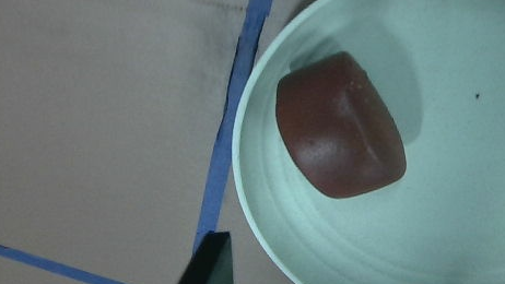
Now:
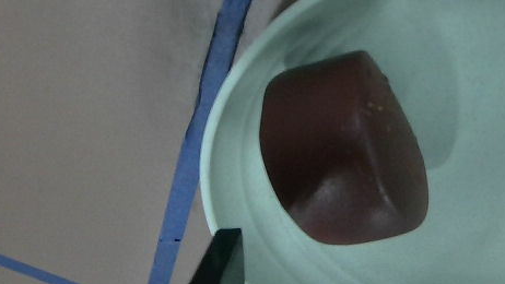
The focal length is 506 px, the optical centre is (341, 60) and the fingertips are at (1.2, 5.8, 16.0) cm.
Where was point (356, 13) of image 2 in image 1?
[339, 25]
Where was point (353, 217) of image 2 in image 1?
[350, 172]
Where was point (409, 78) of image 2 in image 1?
[382, 71]
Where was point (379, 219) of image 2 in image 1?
[369, 173]
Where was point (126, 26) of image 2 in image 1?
[170, 54]
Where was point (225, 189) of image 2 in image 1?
[251, 170]
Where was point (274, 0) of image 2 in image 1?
[279, 23]
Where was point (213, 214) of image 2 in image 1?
[243, 191]
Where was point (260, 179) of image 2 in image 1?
[277, 163]
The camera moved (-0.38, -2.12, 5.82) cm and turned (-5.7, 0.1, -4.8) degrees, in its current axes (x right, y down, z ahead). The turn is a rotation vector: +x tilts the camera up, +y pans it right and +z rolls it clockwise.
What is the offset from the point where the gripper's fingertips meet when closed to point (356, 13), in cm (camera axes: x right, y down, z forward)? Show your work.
In image 1: (339, 25)
Lens distortion: small
With the camera's turn undone = (339, 25) rotated by (5.7, -0.1, 4.8) degrees = (343, -26)
Shift in y = -26 - 13 = -39 px
Pixels from centre = -26 - 60 = -86 px
Depth = (focal length * move down - pixels from centre * move ahead) / shift = (506 * (-2.12) - (-86) * 5.82) / (-39) = (-1072.72 - (-500.52)) / (-39) = -572.2 / (-39) = 14.7 cm
Right of the camera = (x - centre x) * depth / focal length = (356 - 341) * 14.7 / 506 = 0.4 cm
Down from the camera = (y - centre y) * depth / focal length = (13 - 60) * 14.7 / 506 = -1.4 cm
From the fingertips = (right, down, depth) - fingertips = (0.4, -1.4, 14.7) - (1.2, 5.8, 16.0) = (-0.8, -7.2, -1.3) cm
Between the fingers? no
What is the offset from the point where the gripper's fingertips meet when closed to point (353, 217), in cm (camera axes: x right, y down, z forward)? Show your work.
In image 1: (350, 172)
Lens distortion: small
With the camera's turn undone = (350, 172) rotated by (5.7, -0.1, 4.8) degrees = (342, 121)
Shift in y = 121 - 217 = -96 px
Pixels from centre = 121 - 60 = 61 px
Depth = (focal length * move down - pixels from centre * move ahead) / shift = (506 * (-2.12) - 61 * 5.82) / (-96) = (-1072.72 - 355.02) / (-96) = -1427.74 / (-96) = 14.9 cm
Right of the camera = (x - centre x) * depth / focal length = (353 - 341) * 14.9 / 506 = 0.4 cm
Down from the camera = (y - centre y) * depth / focal length = (217 - 60) * 14.9 / 506 = 4.6 cm
From the fingertips = (right, down, depth) - fingertips = (0.4, 4.6, 14.9) - (1.2, 5.8, 16.0) = (-0.8, -1.2, -1.1) cm
Between the fingers? maybe
